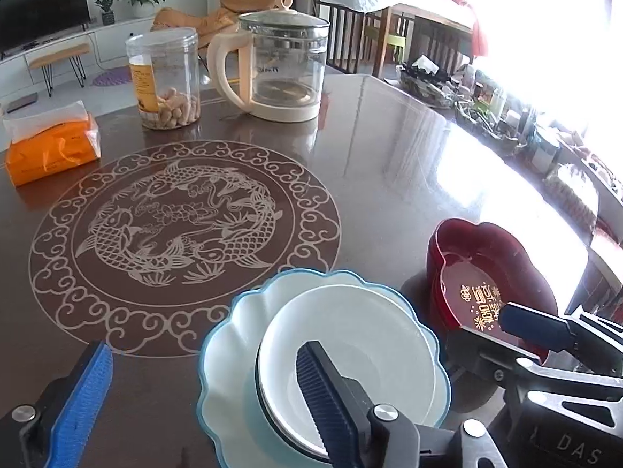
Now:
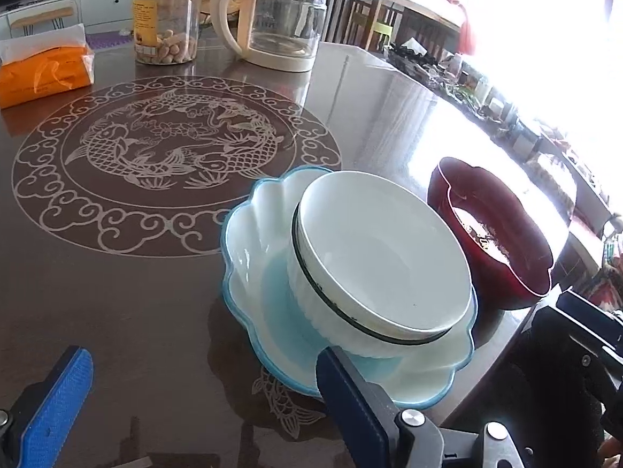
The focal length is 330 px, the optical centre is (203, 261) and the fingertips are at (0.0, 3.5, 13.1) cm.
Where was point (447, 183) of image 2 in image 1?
[442, 257]
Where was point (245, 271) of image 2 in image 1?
[224, 385]
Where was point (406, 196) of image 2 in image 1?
[384, 304]
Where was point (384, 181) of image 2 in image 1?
[360, 289]
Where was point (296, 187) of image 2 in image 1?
[277, 297]
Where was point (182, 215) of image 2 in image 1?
[180, 313]
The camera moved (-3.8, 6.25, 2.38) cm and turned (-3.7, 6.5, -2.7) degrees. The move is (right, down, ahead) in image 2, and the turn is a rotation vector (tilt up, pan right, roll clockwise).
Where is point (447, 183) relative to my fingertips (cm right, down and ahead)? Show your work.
Same point in image 1: (442, 257)
Lens distortion: too large to triangulate
Estimated depth ~ 23.4 cm
Right of the camera ~ 22.3 cm
Down from the camera ~ -7.1 cm
Offset = (right, down, depth) - fingertips = (22.3, -7.1, 23.4) - (0.0, 3.5, 13.1) = (22.3, -10.6, 10.3) cm
Between the fingers? no
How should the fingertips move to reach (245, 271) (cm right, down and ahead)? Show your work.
Same point in image 1: (224, 385)
Lens distortion: too large to triangulate
Estimated depth ~ 18.3 cm
Right of the camera = (x - centre x) * depth / focal length = (245 - 203) * 18.3 / 330 = 2.3 cm
Down from the camera = (y - centre y) * depth / focal length = (271 - 261) * 18.3 / 330 = 0.6 cm
Offset = (right, down, depth) - fingertips = (2.3, 0.6, 18.3) - (0.0, 3.5, 13.1) = (2.3, -2.9, 5.2) cm
Between the fingers? no
